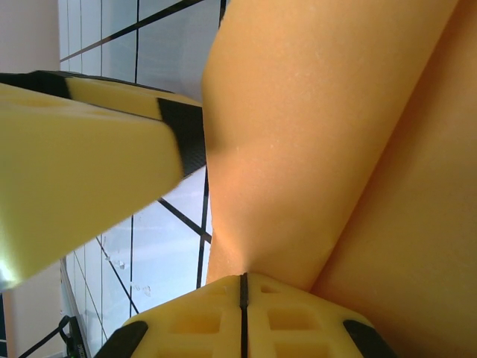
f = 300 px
Query: From the tips of the fingers, how far forward along the approach axis is the paper at (313,134)?
Result: 0.006 m
Query: Find the gripper displacement, left-right and up-down in the camera view, that aligns it with the paper at (313,134).
Result: right: 0.017 m, then up: 0.049 m
